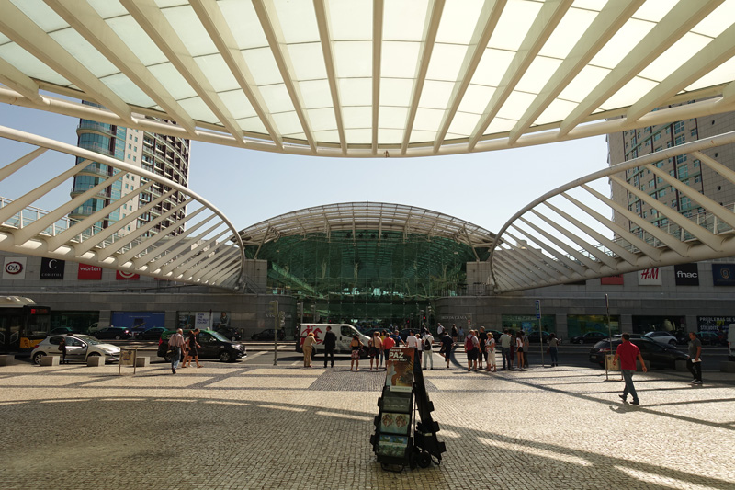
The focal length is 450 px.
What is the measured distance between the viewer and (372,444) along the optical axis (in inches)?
256

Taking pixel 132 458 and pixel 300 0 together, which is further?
pixel 300 0

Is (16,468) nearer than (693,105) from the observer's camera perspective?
Yes

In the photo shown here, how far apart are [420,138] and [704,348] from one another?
33.6 metres

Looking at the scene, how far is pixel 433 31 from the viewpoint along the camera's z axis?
7.99m

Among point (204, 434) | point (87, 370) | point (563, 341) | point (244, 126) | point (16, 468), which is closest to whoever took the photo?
point (16, 468)

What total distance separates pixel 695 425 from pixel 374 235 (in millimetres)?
37788

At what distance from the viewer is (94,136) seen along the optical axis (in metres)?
71.8

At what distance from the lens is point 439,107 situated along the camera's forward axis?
12.0m

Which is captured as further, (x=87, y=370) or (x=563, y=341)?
(x=563, y=341)

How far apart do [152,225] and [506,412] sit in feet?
65.2

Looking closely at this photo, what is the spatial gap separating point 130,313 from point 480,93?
41.3 metres

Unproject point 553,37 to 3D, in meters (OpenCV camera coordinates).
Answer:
(3.59, -4.00, 8.77)

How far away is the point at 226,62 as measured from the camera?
9031mm

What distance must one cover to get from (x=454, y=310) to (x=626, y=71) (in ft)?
115

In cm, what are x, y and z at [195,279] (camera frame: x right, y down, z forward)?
(-1219, 247, 3219)

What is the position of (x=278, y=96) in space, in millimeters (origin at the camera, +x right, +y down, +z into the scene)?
(-2261, -3772, 11602)

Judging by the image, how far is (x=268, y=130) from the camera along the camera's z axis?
12547mm

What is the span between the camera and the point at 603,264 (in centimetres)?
2428

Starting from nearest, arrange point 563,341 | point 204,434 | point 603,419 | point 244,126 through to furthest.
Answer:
point 204,434
point 603,419
point 244,126
point 563,341

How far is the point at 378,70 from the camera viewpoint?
31.4 feet

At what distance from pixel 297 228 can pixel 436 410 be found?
120ft

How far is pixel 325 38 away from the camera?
8.42 m
